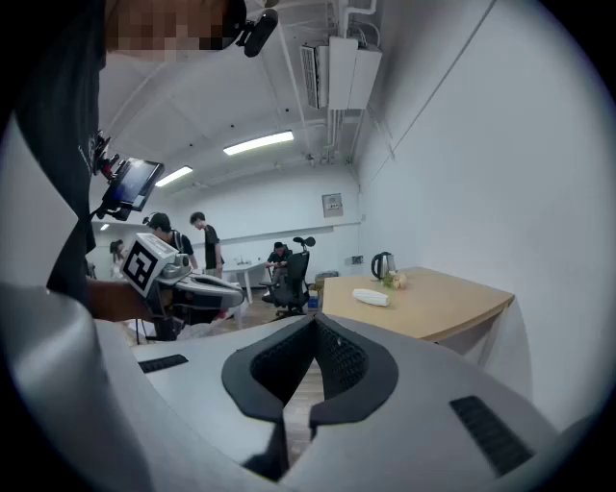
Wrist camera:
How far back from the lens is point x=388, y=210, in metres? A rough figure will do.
1.9 metres, roughly.
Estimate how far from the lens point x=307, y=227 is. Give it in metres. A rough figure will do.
The depth is 3.4 metres.
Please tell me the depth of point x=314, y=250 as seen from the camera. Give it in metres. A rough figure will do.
The depth is 3.4 metres.
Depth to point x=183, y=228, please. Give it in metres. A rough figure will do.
I'd estimate 3.6 metres.
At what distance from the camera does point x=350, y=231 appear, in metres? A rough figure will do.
Depth: 3.3 metres.
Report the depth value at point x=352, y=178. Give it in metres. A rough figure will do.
About 3.2 metres from the camera.
